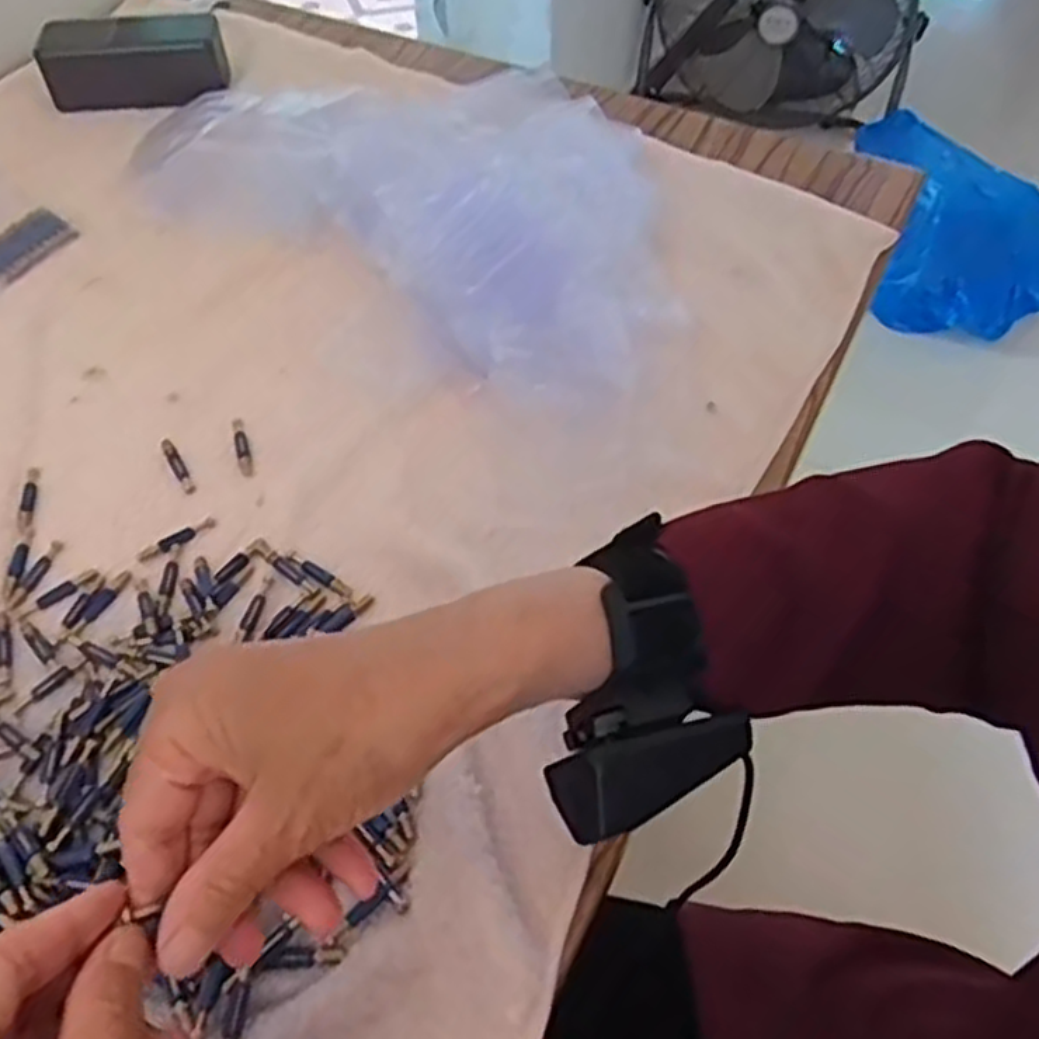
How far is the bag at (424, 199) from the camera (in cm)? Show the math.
Edge pixels: (155, 125), (633, 376)
Physical span ≈ 35.1 cm
Span in the image = √((633 − 155)² + (376 − 125)²) = 540 px
Focal length ≈ 960 px
Depth = focal length × physical span ÷ span in the image = 960 × 35.1 ÷ 540 = 62.4 cm
